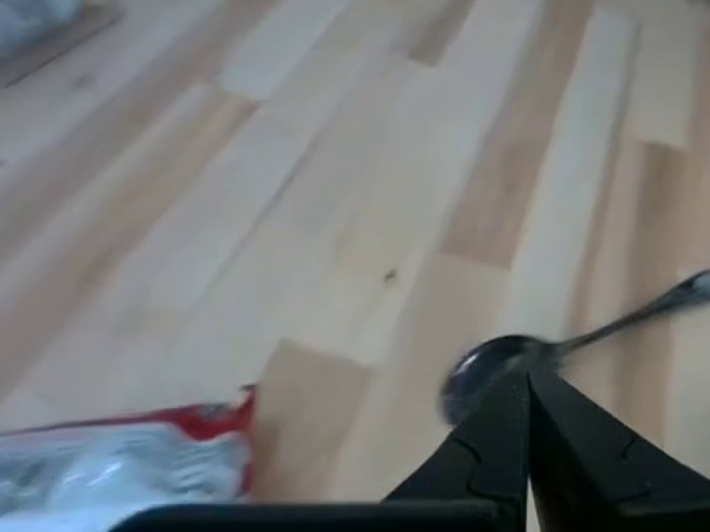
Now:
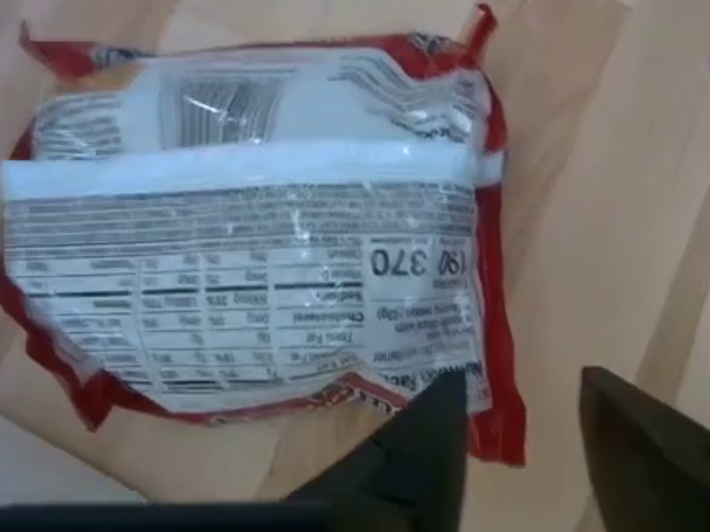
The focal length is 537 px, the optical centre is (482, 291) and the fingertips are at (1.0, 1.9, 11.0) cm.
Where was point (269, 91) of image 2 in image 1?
[61, 466]
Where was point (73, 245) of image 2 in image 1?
out of view
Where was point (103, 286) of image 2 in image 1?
out of view
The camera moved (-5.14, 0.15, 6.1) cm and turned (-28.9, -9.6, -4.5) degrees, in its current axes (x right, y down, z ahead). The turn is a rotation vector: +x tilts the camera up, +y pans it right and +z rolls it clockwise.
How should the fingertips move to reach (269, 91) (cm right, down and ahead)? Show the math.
In image 1: (61, 466)
Lens distortion: too large to triangulate
Depth ≈ 12.2 cm
Right of the camera = (x − centre x) × depth ÷ focal length = (269 − 482) × 12.2 ÷ 537 = -4.8 cm
Down from the camera = (y − centre y) × depth ÷ focal length = (91 − 291) × 12.2 ÷ 537 = -4.5 cm
Offset = (right, down, depth) − fingertips = (-4.8, -4.5, 12.2) − (1.0, 1.9, 11.0) = (-5.8, -6.4, 1.2) cm
Between the fingers? no
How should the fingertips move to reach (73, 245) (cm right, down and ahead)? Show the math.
In image 1: out of view, so can't triangulate
Depth ≈ 11.9 cm
Right of the camera = (x − centre x) × depth ÷ focal length = (73 − 482) × 11.9 ÷ 537 = -9.1 cm
Down from the camera = (y − centre y) × depth ÷ focal length = (245 − 291) × 11.9 ÷ 537 = -1.0 cm
Offset = (right, down, depth) − fingertips = (-9.1, -1.0, 11.9) − (1.0, 1.9, 11.0) = (-10.1, -2.9, 0.9) cm
Between the fingers? no
